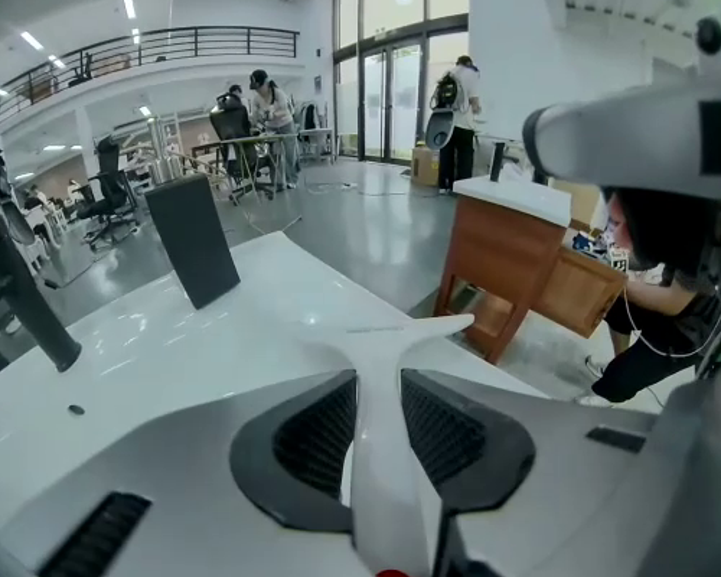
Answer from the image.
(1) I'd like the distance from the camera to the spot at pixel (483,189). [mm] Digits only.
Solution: 641
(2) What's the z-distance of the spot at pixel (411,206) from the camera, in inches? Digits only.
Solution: 78
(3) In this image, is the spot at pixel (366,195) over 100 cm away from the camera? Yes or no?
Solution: yes
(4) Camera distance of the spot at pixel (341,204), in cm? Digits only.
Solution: 201
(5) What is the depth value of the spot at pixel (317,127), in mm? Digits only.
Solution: 3891
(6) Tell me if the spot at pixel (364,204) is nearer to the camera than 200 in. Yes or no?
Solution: yes
